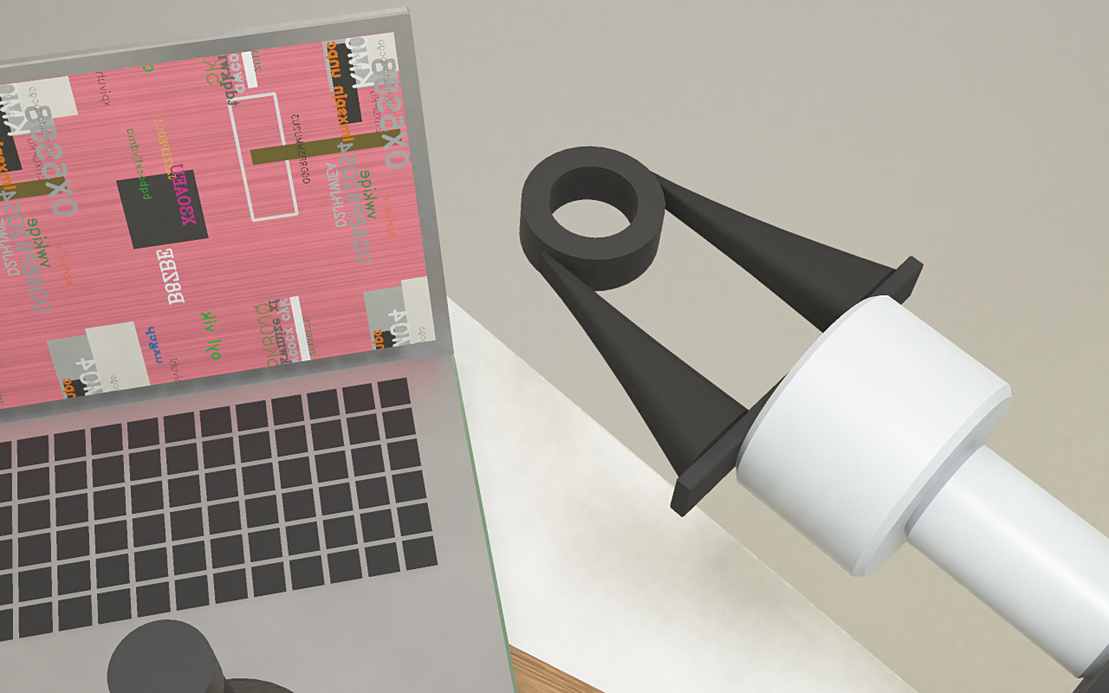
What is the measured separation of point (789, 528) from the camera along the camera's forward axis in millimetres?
1631

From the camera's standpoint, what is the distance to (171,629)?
1.422 feet

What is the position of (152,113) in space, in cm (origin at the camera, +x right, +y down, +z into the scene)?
(-19.2, -11.1, 72.0)

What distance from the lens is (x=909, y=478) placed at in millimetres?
452

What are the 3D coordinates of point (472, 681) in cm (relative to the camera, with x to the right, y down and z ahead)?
(-3.9, 16.1, 72.5)

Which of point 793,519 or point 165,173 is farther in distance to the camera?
point 165,173

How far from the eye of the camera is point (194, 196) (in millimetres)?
746

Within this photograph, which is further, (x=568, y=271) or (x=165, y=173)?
(x=165, y=173)

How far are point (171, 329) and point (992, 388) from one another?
1.515 feet

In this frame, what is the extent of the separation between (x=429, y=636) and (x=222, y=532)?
121 millimetres

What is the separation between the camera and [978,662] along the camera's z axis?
1554 millimetres

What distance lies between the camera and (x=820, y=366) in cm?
46.6

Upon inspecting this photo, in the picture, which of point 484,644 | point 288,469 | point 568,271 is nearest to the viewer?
point 568,271

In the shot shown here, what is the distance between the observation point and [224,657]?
73.0 cm

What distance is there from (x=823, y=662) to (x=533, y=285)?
1.08m

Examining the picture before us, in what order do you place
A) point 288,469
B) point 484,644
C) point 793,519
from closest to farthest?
point 793,519, point 484,644, point 288,469

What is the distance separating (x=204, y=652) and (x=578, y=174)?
0.22m

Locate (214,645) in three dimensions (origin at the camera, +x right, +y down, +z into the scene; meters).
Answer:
(-0.166, 0.146, 0.733)

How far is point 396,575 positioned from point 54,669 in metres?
0.17

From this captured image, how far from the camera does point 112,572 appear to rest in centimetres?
75.2

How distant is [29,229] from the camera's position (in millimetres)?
740

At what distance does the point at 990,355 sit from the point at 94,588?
4.095 ft

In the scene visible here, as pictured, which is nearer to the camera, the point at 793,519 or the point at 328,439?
the point at 793,519
